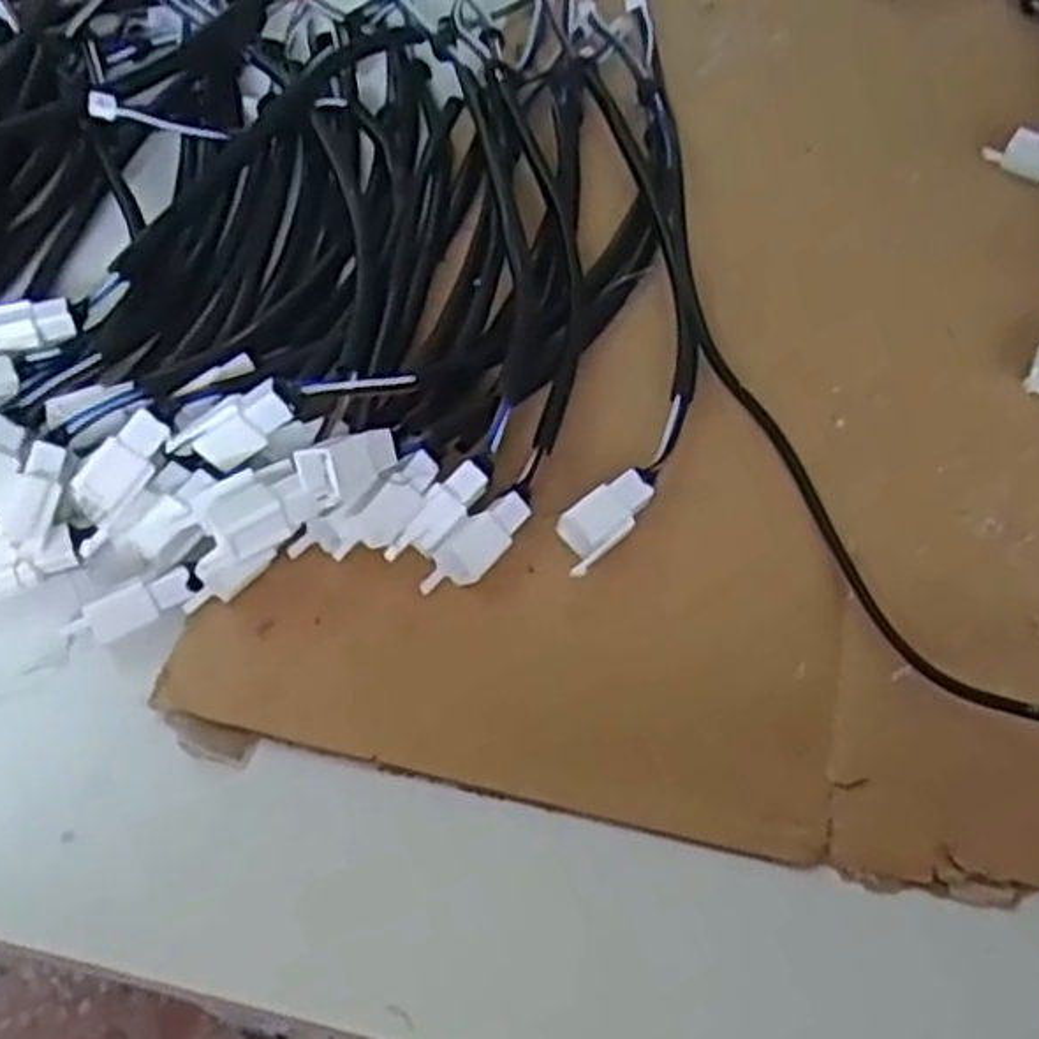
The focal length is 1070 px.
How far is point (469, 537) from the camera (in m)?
0.320
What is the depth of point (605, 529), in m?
0.328
